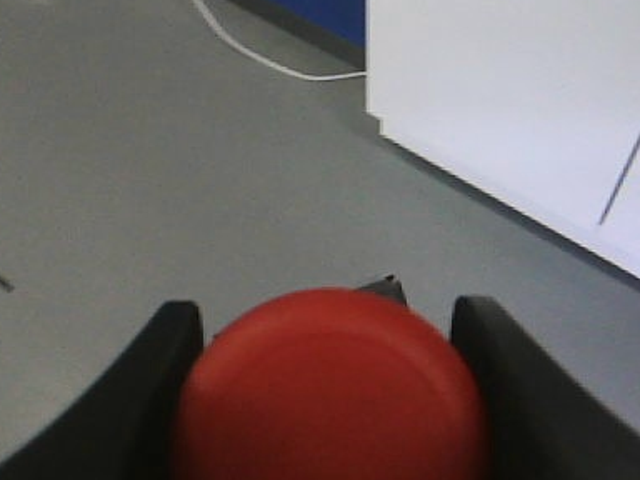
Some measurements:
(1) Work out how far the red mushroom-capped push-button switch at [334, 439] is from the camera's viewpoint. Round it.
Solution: 0.1 metres.
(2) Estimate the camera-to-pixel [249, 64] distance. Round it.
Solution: 1.5 metres.
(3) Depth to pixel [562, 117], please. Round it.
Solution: 1.0 metres.
